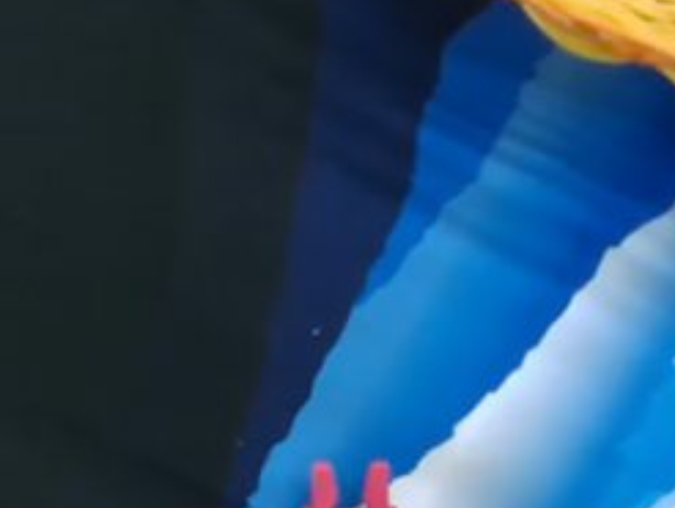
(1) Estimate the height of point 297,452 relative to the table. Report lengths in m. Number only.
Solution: 0.000
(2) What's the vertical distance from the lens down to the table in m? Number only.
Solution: 0.291
